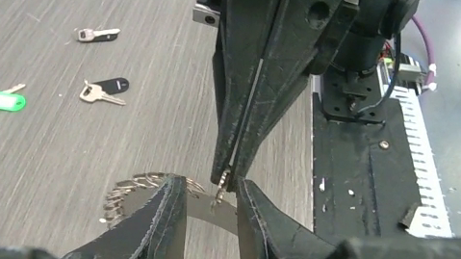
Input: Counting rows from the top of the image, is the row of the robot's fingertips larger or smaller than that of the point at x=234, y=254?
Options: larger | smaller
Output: smaller
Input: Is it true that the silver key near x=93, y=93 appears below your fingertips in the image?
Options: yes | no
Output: no
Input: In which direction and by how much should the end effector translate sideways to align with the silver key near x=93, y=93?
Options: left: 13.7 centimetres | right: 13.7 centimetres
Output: left: 13.7 centimetres
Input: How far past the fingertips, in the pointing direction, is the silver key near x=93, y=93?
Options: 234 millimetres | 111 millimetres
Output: 234 millimetres
